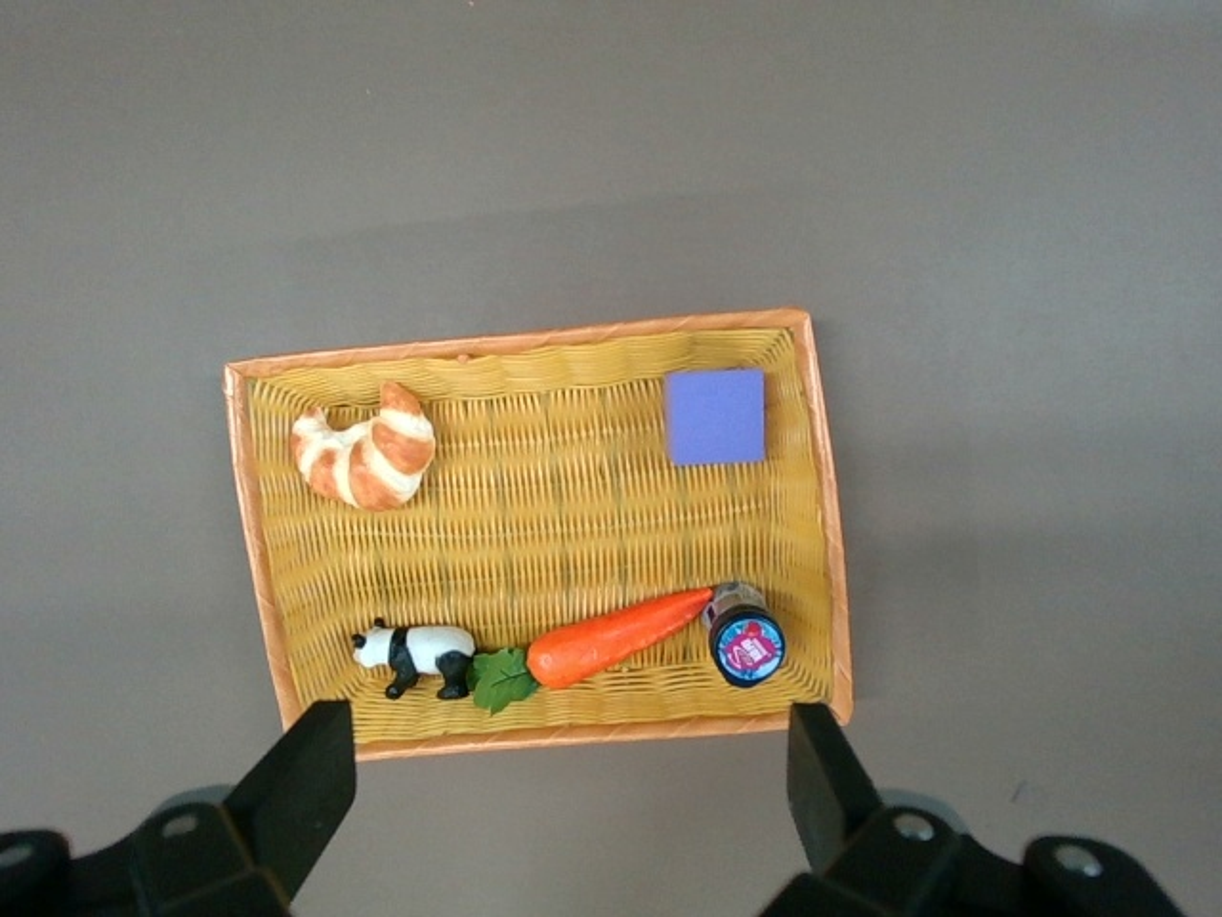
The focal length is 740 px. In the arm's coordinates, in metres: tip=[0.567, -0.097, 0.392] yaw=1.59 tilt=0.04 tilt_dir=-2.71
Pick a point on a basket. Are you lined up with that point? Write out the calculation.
Basket: at (554, 514)
Where the gripper would land: (613, 525)
Gap right in the image: about -0.044 m
Gap up in the image: about 0.009 m
Image right, in the arm's axes = (cos(yaw), sin(yaw)) = (cos(1.59), sin(1.59)) = (-0.019, 1.000)
Image up, in the arm's axes = (-sin(yaw), cos(yaw)) = (-1.000, -0.019)
Move = gap right * image right + gap up * image up = -0.044 * (-0.019, 1.000) + 0.009 * (-1.000, -0.019) = (-0.008, -0.044) m
Goal = tip + move = (0.567, -0.097) + (-0.008, -0.044) = (0.559, -0.141) m
Length of the move = sqrt((-0.008)^2 + (-0.044)^2) = 0.045 m
Lined up (within 0.02 m)? 0.045 >= 0.02, so no
